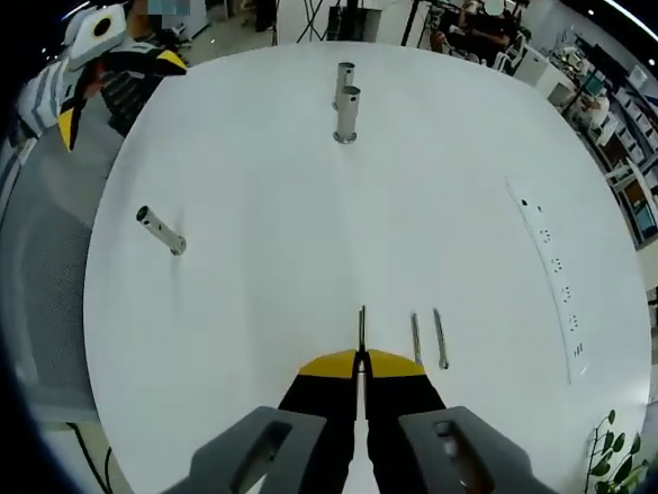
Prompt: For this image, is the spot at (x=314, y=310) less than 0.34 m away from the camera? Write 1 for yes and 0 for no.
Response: 1

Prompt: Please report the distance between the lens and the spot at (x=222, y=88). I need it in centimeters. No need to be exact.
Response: ~30 cm.

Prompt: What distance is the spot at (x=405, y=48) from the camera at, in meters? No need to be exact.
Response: ~0.40 m.

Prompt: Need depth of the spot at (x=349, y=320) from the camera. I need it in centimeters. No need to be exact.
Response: ~18 cm.

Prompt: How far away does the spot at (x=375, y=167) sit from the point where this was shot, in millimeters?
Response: ~235 mm.

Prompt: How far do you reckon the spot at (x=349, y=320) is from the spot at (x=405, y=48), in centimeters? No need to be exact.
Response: ~60 cm.

